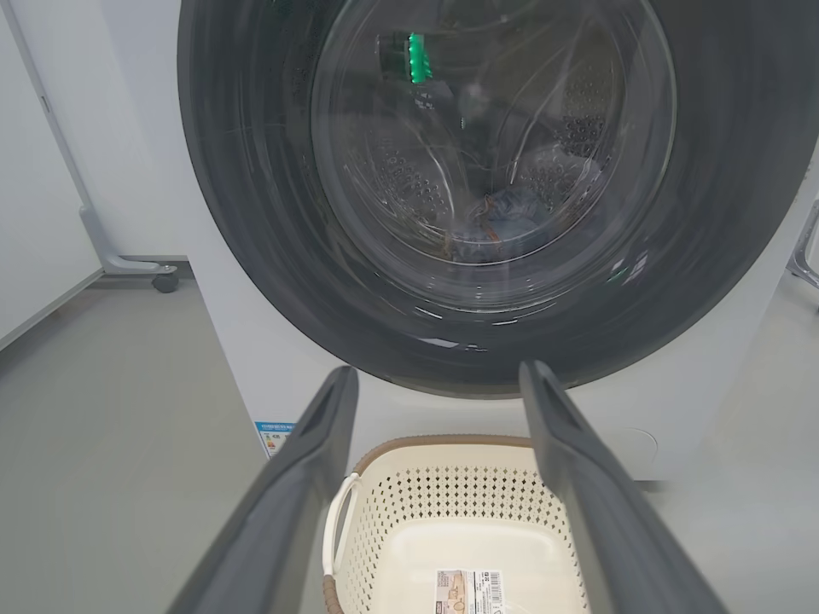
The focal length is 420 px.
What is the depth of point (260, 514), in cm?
6.7
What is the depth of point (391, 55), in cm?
34.3
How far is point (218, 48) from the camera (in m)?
0.300
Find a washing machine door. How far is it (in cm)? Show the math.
Pixel: (242, 213)
Edge pixels: (205, 199), (792, 199)
Size in the image = 792 − 205 = 587 px
True size ≈ 48.8 cm
Depth = focal length × true size / size in the image = 420 × 48.8 / 587 = 34.9 cm
